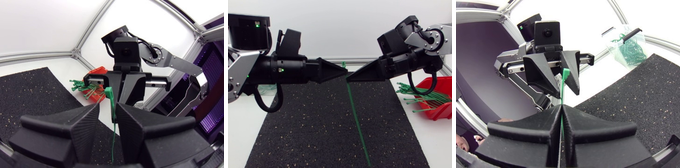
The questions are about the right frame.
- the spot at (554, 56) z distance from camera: 0.179 metres
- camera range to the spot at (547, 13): 0.640 metres
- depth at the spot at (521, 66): 0.159 metres
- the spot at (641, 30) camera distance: 0.329 metres
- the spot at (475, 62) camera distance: 1.162 metres
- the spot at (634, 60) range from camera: 0.432 metres
